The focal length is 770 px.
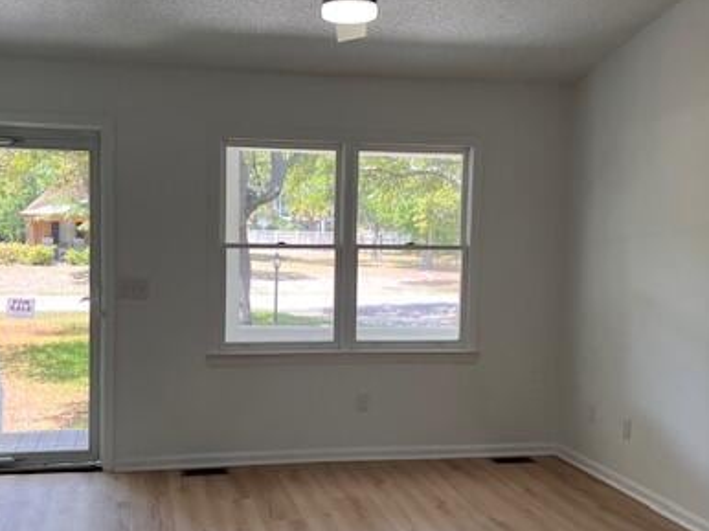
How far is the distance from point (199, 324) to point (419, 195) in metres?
1.65

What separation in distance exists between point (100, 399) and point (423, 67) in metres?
2.86

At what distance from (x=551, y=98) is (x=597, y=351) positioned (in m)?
1.69

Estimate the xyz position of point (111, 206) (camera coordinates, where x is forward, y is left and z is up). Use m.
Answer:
(4.49, 1.45, 0.35)

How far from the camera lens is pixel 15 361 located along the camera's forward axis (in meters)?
4.52

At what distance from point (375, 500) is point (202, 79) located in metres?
2.67

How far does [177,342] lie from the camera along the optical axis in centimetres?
464

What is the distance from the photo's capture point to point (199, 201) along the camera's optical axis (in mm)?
4641

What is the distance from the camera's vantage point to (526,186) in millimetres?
5189

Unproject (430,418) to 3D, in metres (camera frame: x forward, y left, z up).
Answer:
(5.10, -0.50, -1.01)

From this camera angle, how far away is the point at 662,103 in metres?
4.32

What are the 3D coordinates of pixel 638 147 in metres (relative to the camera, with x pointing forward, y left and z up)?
(4.53, -1.62, 0.67)

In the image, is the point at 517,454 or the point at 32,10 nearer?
the point at 32,10

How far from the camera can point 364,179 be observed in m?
4.98

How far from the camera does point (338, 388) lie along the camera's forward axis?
4939 millimetres

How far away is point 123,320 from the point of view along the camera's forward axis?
454 centimetres

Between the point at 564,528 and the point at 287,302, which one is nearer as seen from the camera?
the point at 564,528

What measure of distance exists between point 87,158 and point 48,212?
1.29 ft

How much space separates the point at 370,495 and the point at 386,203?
185 centimetres

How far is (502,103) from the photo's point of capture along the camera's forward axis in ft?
16.8
